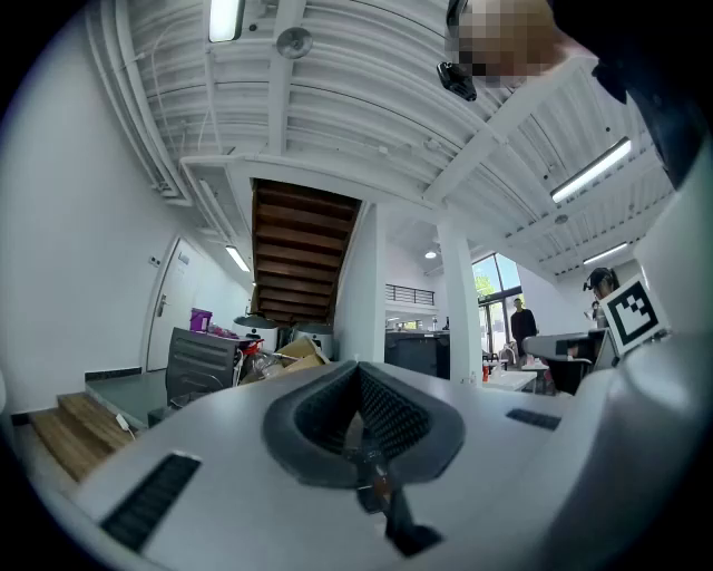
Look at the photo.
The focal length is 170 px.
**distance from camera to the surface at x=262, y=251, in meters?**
2.03 m

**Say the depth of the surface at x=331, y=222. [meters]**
1.97 m

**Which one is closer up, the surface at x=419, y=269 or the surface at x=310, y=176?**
The surface at x=310, y=176

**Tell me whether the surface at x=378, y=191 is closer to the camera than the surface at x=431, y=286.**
Yes

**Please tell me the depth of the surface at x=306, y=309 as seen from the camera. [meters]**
2.83 m

